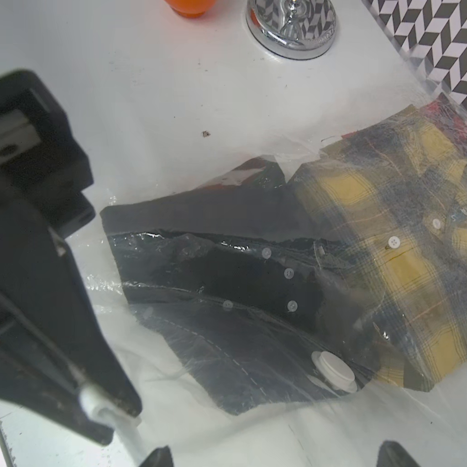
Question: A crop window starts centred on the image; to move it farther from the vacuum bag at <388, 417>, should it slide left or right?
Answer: left

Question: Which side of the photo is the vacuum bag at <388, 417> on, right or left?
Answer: right

